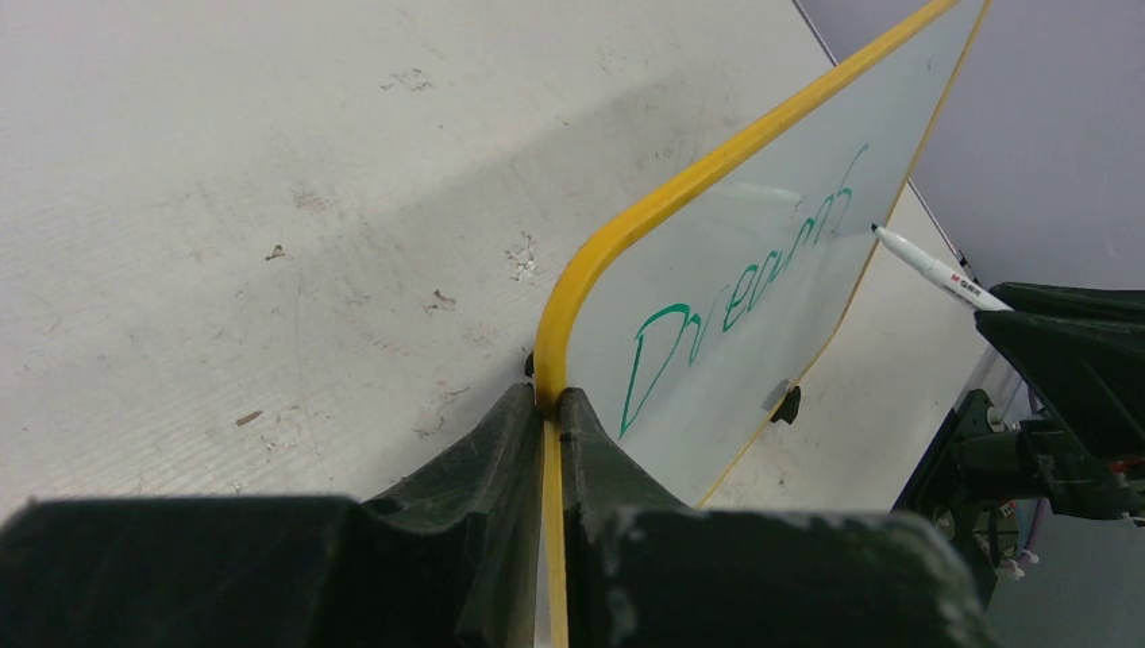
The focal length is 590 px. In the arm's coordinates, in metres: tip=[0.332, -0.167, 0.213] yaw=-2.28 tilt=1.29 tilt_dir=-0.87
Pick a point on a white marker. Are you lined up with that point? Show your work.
White marker: pixel (932, 269)
Going straight down, the gripper lands at: (381, 476)
Offset right in the picture ≈ 0.201 m
Offset up in the picture ≈ 0.088 m
Picture right, in the arm's axes = (cos(yaw), sin(yaw)) = (cos(-2.28), sin(-2.28)) = (-0.651, -0.759)
Picture up, in the arm's axes = (-sin(yaw), cos(yaw)) = (0.759, -0.651)
Move = offset right * picture right + offset up * picture up = 0.201 * (-0.651, -0.759) + 0.088 * (0.759, -0.651) = (-0.064, -0.210) m
Goal = tip + move = (0.332, -0.167) + (-0.064, -0.210) = (0.268, -0.377) m
Distance to move = sqrt((-0.064)^2 + (-0.210)^2) = 0.220 m
Lined up (within 0.02 m)? 0.220 >= 0.02, so no
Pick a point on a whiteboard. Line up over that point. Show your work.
Whiteboard: pixel (705, 320)
Going straight down, the gripper lands at: (381, 476)
Offset right in the picture ≈ 0.066 m
Offset up in the picture ≈ 0.038 m
Picture right, in the arm's axes = (cos(yaw), sin(yaw)) = (cos(-2.28), sin(-2.28)) = (-0.651, -0.759)
Picture up, in the arm's axes = (-sin(yaw), cos(yaw)) = (0.759, -0.651)
Move = offset right * picture right + offset up * picture up = 0.066 * (-0.651, -0.759) + 0.038 * (0.759, -0.651) = (-0.014, -0.075) m
Goal = tip + move = (0.332, -0.167) + (-0.014, -0.075) = (0.318, -0.242) m
Distance to move = sqrt((-0.014)^2 + (-0.075)^2) = 0.076 m
Lined up already (within 0.02 m)? 0.076 >= 0.02, so no
